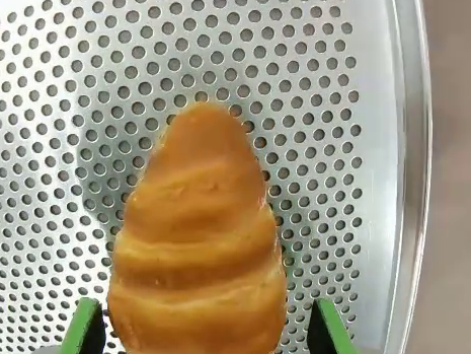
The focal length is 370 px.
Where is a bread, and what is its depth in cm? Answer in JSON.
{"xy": [197, 293], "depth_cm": 11.4}
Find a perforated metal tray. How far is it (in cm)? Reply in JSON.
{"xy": [34, 77], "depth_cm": 13.0}
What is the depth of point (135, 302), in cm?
12.1
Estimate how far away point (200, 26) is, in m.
0.12
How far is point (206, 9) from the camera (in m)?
0.12
